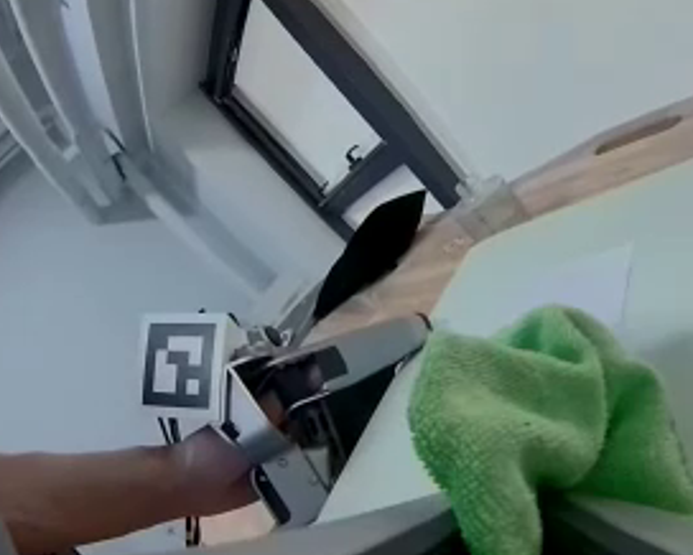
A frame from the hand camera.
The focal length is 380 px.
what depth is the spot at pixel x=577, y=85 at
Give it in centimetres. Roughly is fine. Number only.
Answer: 72
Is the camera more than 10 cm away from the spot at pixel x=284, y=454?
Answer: yes
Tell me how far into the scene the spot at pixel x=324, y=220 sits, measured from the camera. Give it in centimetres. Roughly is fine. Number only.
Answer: 208
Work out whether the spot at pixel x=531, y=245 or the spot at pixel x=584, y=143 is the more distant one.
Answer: spot at pixel x=584, y=143
